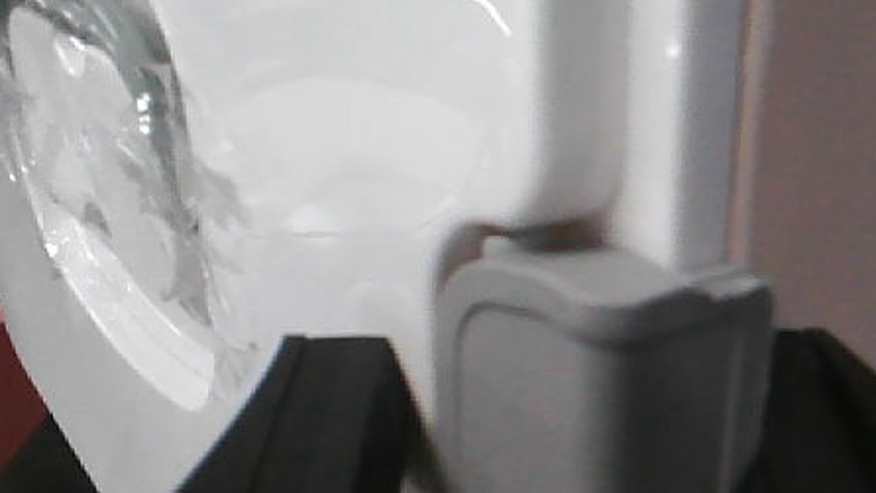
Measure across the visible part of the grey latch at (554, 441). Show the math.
Physical span ≈ 3.4 cm
Endpoints: (432, 439), (757, 445)
Apparent span = √((757 − 432)² + (445 − 439)²) = 325 px
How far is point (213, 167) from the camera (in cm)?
15.1
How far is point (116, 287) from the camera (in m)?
0.236
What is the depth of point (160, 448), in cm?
23.5
